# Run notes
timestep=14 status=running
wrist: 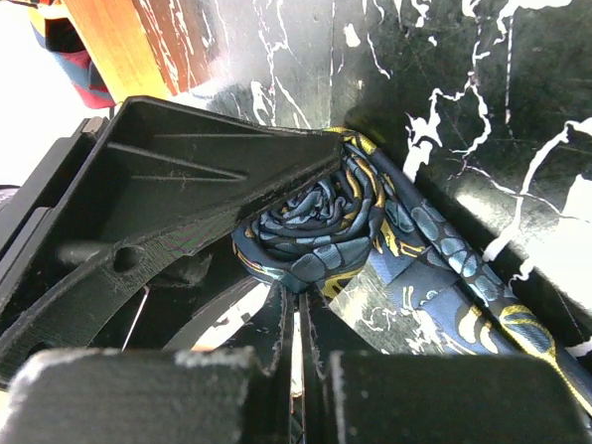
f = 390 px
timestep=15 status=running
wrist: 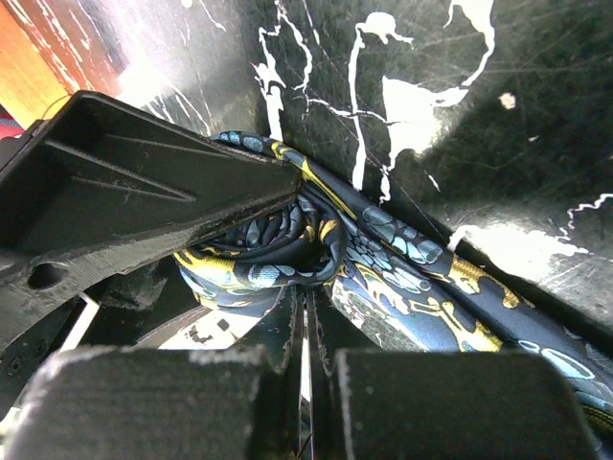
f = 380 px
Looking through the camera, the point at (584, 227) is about 72 millimeters away.
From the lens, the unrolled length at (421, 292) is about 114 millimeters away.
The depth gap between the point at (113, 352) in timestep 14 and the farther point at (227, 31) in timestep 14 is 156 millimeters.
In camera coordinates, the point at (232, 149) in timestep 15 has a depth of 134 millimeters.
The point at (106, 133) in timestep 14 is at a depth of 135 millimeters.
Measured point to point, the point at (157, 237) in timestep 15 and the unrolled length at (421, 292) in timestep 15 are 84 millimeters apart.
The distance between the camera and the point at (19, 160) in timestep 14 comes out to 747 millimeters.
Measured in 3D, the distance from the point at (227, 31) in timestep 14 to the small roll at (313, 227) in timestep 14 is 119 millimeters.
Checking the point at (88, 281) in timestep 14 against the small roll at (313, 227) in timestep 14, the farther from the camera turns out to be the small roll at (313, 227) in timestep 14.
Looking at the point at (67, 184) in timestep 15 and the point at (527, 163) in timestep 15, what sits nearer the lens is the point at (527, 163) in timestep 15.
